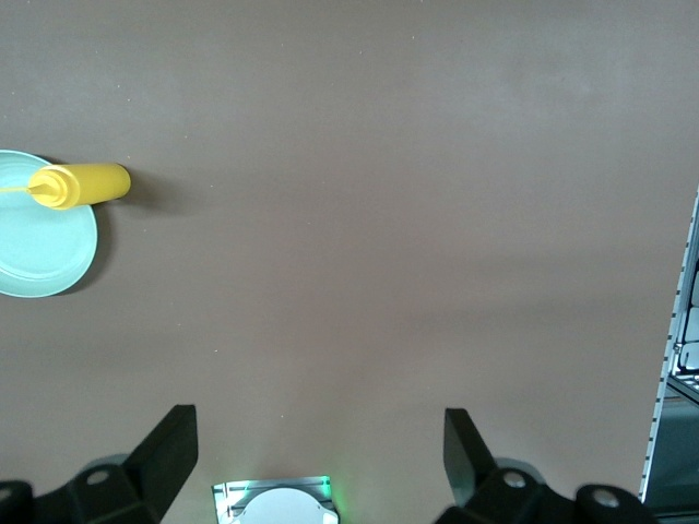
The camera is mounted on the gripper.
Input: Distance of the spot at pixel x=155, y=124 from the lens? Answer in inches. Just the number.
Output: 22.0
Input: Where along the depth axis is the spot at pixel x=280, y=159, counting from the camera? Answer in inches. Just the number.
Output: 22.9
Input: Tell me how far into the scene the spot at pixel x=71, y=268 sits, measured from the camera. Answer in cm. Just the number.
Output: 58.5
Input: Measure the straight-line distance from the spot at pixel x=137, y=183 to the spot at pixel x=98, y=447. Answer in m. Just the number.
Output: 0.431
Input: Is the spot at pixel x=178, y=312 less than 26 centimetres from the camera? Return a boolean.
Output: false
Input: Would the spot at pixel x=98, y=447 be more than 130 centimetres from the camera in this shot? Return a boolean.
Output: false
